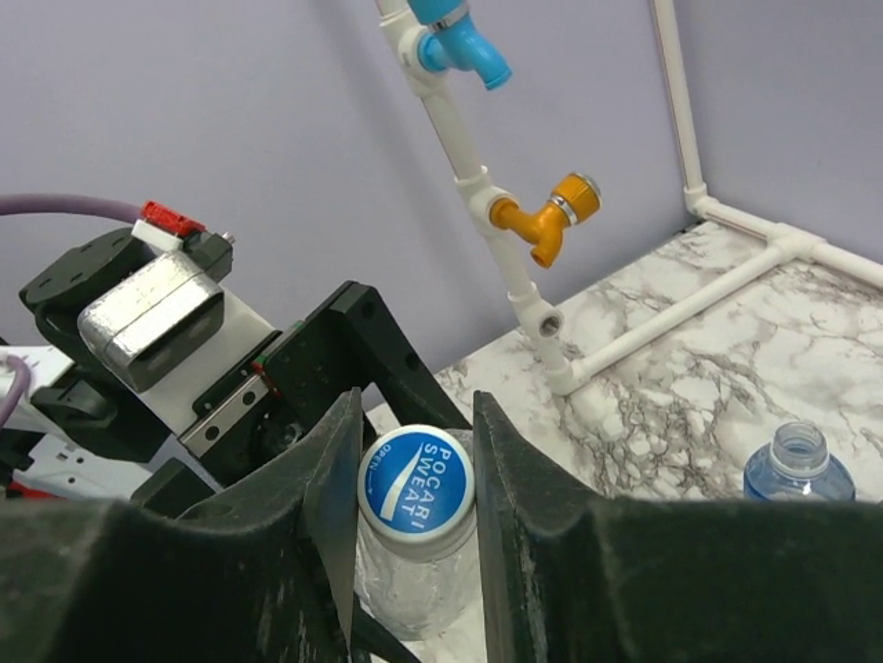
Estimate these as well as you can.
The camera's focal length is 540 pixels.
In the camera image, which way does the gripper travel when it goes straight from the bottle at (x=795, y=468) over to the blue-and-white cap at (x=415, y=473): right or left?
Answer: left
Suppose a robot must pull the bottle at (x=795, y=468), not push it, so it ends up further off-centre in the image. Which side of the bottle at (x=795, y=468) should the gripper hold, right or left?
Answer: right
